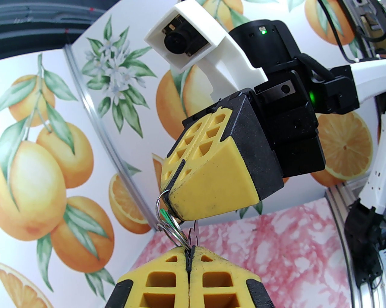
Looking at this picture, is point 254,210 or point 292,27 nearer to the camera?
point 292,27

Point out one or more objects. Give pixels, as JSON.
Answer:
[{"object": "green key", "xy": [164, 213]}, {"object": "small silver ring", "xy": [171, 231]}]

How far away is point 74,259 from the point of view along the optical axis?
1.658 feet

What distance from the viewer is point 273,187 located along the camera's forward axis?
4.08 inches

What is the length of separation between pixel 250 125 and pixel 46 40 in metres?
3.008

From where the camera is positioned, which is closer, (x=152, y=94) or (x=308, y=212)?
(x=308, y=212)

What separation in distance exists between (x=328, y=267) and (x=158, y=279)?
46.9cm

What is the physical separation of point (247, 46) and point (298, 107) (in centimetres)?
9.0

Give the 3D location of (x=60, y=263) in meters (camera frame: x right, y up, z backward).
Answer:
(-0.395, -0.337, -0.456)

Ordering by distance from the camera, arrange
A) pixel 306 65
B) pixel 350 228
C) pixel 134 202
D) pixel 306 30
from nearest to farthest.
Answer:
pixel 306 65 < pixel 350 228 < pixel 306 30 < pixel 134 202

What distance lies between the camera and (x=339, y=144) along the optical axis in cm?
51.1

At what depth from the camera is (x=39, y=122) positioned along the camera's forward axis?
1.751 ft

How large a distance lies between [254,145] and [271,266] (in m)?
0.473

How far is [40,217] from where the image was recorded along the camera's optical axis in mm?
458

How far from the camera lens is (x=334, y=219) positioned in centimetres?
44.2

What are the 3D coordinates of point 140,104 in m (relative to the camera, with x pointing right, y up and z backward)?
(-0.167, 0.178, -0.688)

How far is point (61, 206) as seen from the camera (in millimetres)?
542

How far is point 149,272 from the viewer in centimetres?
6.6
